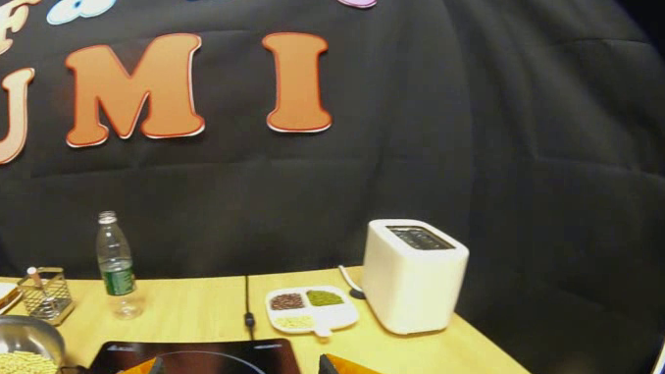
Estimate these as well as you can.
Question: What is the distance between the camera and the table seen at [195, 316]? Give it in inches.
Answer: About 19.0 in from the camera.

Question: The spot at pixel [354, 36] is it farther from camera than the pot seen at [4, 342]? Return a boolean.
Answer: true

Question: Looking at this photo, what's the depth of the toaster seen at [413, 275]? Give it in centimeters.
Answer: 42.4 cm.

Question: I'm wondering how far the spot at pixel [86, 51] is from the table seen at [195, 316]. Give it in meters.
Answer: Close to 0.812 m.

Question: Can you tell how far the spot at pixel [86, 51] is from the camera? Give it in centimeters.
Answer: About 57.9 cm.

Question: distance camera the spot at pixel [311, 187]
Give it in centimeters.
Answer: Somewhere near 78.9 cm.

